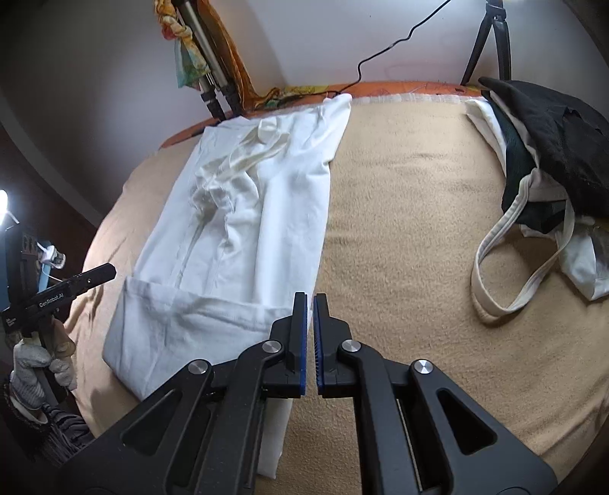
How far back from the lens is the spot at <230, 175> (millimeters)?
I'd say 255 mm.
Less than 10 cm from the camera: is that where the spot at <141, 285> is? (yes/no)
No.
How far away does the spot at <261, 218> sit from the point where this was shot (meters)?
It's 0.220 m away.
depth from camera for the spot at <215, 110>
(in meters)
Looks like 0.401 m.
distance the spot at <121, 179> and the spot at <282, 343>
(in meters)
My estimate is 1.118 m.
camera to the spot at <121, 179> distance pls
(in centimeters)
Close to 78.5 cm.
